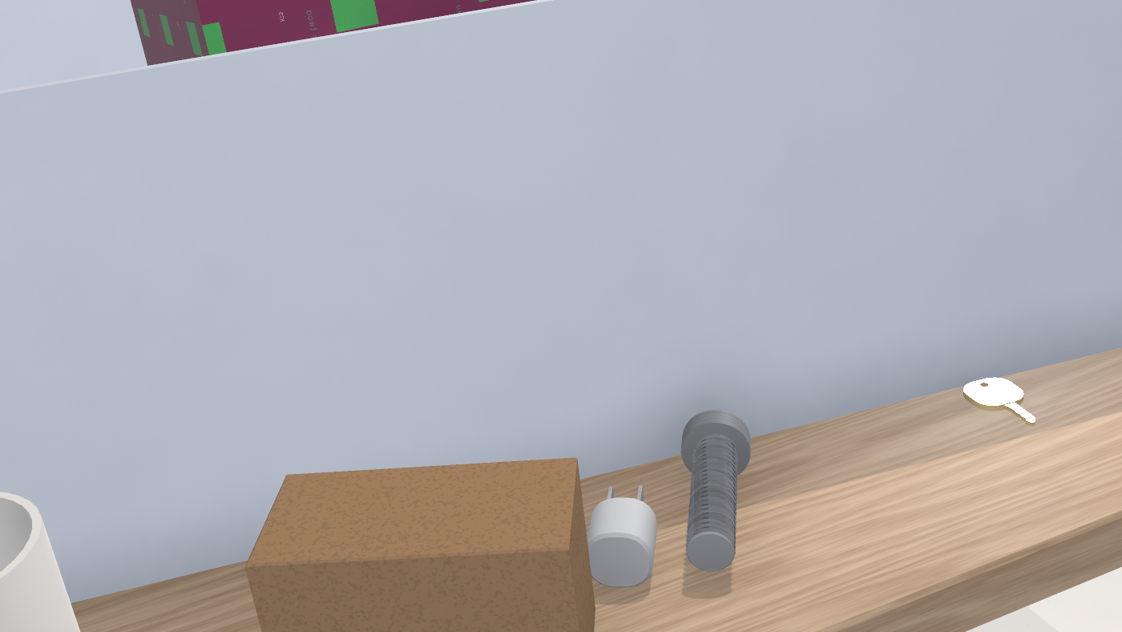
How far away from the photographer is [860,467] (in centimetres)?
58.7

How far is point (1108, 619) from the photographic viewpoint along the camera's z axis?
1.496 m

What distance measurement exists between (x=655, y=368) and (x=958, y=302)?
15.3cm

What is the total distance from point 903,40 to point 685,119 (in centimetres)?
10.2

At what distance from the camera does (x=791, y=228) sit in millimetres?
580

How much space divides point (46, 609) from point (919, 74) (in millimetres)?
406

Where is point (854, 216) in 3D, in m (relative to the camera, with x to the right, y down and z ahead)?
(0.132, -0.045, 0.586)

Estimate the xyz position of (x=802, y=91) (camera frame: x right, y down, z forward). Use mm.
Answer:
(103, -96, 554)

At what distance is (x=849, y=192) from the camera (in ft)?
1.904

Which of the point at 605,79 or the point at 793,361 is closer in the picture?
the point at 605,79

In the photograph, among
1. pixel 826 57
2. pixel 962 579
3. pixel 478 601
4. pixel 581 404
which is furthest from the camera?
pixel 581 404

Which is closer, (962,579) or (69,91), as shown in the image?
(69,91)

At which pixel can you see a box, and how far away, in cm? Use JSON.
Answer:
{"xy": [426, 551], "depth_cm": 44.2}

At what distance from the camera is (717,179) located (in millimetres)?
560

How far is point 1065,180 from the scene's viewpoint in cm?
60.9

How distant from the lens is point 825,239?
0.587 metres

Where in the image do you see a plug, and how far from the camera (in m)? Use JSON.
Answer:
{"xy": [622, 540], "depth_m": 0.517}

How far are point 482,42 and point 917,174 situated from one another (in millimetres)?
210

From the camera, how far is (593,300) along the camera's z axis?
0.568 meters
